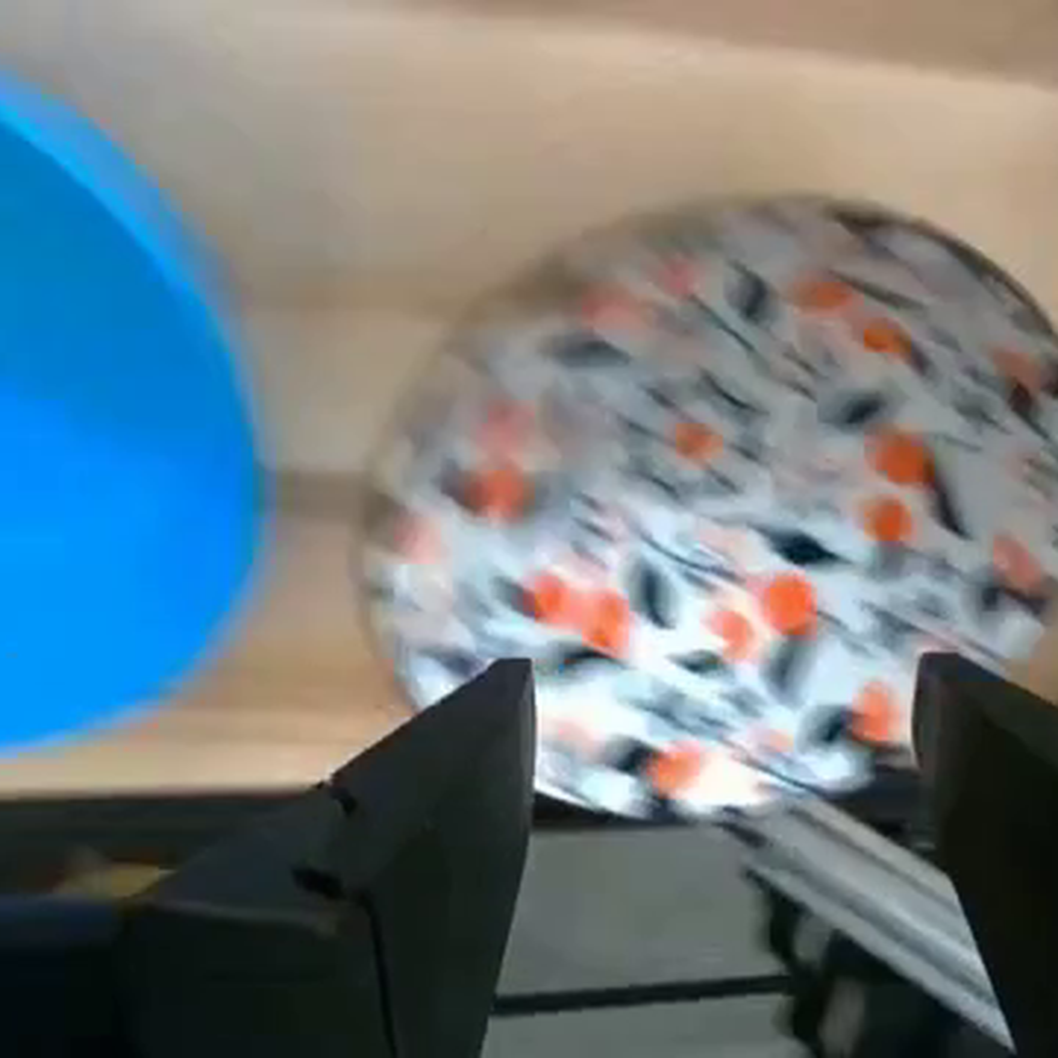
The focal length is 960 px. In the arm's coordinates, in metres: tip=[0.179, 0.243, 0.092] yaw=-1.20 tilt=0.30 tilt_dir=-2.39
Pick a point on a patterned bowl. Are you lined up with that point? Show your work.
Patterned bowl: pixel (733, 501)
Going straight down, the gripper lands at: (633, 313)
Error right in the image ≈ 0.017 m
Error up in the image ≈ -0.026 m
Image right, in the arm's axes = (cos(yaw), sin(yaw)) = (cos(-1.20), sin(-1.20)) = (0.362, -0.932)
Image up, in the arm's axes = (-sin(yaw), cos(yaw)) = (0.932, 0.362)
Move = error right * image right + error up * image up = 0.017 * (0.362, -0.932) + (-0.026) * (0.932, 0.362) = (-0.018, -0.025) m
Goal = tip + move = (0.179, 0.243) + (-0.018, -0.025) = (0.161, 0.218) m
Length of the move = sqrt((-0.018)^2 + (-0.025)^2) = 0.031 m
Lined up (within 0.02 m)? 0.031 >= 0.02, so no
